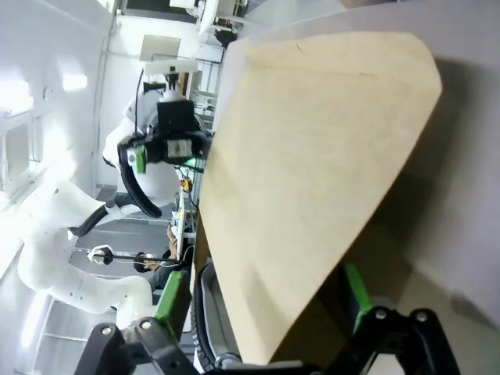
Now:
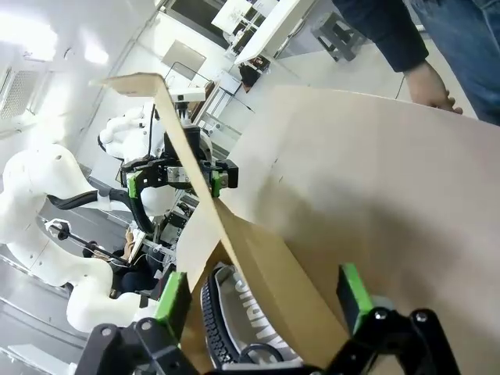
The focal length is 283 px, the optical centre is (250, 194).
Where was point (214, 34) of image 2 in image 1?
[179, 14]
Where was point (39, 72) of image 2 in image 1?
[26, 123]
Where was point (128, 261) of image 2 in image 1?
[177, 258]
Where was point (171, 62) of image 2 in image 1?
[149, 57]
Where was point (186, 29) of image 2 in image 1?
[150, 21]
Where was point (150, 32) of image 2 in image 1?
[117, 38]
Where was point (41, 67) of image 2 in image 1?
[26, 118]
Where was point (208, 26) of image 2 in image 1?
[170, 10]
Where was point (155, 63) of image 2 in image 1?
[134, 64]
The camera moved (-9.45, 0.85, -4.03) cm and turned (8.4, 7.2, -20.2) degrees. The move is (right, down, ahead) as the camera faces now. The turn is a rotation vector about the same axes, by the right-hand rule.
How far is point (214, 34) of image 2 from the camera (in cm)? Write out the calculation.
Same point in image 1: (179, 14)
Lens distortion: too large to triangulate
Estimated depth ≈ 499.3 cm
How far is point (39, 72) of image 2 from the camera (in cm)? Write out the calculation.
Same point in image 1: (26, 123)
Lens distortion: too large to triangulate
Estimated depth ≈ 210.6 cm
